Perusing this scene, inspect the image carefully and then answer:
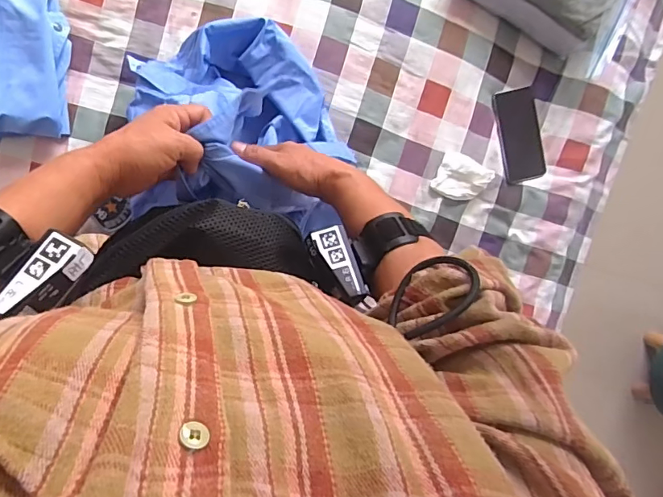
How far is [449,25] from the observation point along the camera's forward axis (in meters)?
0.811

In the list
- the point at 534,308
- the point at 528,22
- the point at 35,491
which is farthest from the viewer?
the point at 534,308

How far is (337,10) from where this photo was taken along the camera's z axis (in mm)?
762

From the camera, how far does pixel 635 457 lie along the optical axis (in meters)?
1.690

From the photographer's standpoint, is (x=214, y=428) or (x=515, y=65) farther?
(x=515, y=65)

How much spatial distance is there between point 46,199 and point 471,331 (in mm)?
308

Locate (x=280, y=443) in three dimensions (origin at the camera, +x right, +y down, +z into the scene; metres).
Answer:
(-0.022, 0.079, 0.192)

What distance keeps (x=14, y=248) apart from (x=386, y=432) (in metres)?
0.268

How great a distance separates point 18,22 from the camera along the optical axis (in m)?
0.616

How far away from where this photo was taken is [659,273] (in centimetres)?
162.1

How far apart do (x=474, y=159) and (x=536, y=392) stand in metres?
0.612

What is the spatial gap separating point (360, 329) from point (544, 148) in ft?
2.361

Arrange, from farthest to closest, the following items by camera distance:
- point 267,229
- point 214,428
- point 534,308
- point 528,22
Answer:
point 534,308, point 528,22, point 267,229, point 214,428

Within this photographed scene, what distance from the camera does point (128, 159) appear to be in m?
0.369

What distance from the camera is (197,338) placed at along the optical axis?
0.721 ft

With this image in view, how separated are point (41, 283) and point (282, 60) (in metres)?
0.519

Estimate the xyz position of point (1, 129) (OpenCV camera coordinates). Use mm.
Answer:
(-478, -172, 628)

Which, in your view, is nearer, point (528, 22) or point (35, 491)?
point (35, 491)

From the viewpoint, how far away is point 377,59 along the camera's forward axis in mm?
788

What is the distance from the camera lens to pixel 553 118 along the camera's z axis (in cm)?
86.8

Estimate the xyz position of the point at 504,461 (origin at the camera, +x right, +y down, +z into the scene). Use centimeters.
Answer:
(9.0, 11.4, 27.1)

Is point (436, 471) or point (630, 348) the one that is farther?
point (630, 348)
